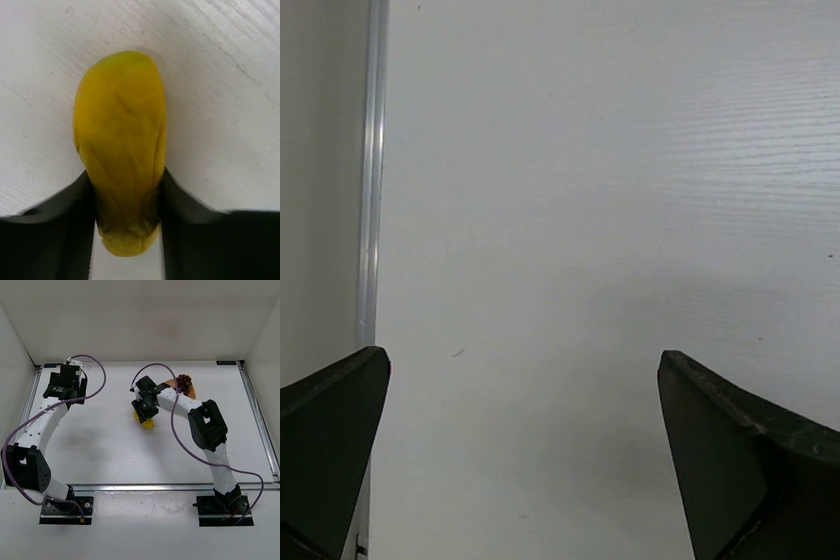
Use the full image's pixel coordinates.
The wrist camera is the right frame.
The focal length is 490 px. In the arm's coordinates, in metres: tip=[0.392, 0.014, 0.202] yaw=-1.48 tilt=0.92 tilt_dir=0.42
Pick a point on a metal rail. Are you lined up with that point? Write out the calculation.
Metal rail: at (373, 175)
Going straight down, the gripper lands at: (644, 321)
Error right in the picture ~ -0.232 m
Error up in the picture ~ 0.118 m
Picture right, in the arm's axes = (cos(yaw), sin(yaw)) = (cos(-1.48), sin(-1.48)) = (0.091, -0.996)
Picture up, in the arm's axes = (-sin(yaw), cos(yaw)) = (0.996, 0.091)
Move = error right * picture right + error up * picture up = -0.232 * (0.091, -0.996) + 0.118 * (0.996, 0.091) = (0.096, 0.242) m
New position = tip + move = (0.392, 0.014) + (0.096, 0.242) = (0.488, 0.256) m
Length of the move = sqrt(0.096**2 + 0.242**2) = 0.260 m
Lined up (within 0.02 m)? 0.260 >= 0.02, so no
